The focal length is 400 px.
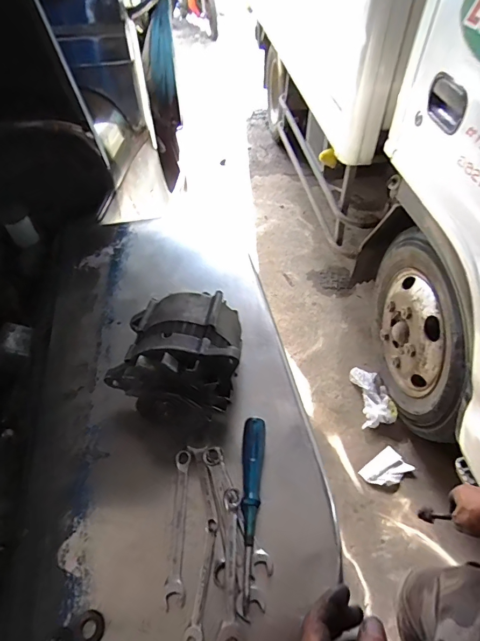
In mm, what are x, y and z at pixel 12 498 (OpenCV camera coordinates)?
(-271, 212, 474)

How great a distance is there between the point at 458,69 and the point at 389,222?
0.60 m

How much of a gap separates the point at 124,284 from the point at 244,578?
48.5 centimetres

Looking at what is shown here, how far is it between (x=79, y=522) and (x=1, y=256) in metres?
0.57

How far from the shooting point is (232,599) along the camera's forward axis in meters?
0.39

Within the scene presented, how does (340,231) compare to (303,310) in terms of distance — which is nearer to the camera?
(340,231)

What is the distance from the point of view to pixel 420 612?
654 millimetres

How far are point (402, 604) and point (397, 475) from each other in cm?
70.9

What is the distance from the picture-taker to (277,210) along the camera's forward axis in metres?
2.57

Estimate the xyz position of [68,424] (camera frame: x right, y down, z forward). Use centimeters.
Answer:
(-22.9, 13.8, 52.9)

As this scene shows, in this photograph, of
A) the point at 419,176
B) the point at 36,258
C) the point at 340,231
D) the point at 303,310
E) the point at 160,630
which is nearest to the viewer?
the point at 160,630

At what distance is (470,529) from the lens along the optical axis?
0.59 meters

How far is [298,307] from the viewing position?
6.457 ft

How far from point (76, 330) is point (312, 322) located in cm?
141.2

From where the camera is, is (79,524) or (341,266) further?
(341,266)

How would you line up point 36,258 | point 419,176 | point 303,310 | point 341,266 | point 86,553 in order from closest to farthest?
point 86,553 → point 36,258 → point 419,176 → point 303,310 → point 341,266

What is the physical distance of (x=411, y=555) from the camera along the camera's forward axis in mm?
1211

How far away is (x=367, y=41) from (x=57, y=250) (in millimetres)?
1136

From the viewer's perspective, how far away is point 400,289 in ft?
4.44

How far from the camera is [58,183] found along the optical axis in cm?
79.9

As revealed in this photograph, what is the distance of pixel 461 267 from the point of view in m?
0.99

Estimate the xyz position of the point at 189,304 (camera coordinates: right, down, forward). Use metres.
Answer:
(-0.062, -0.019, 0.487)
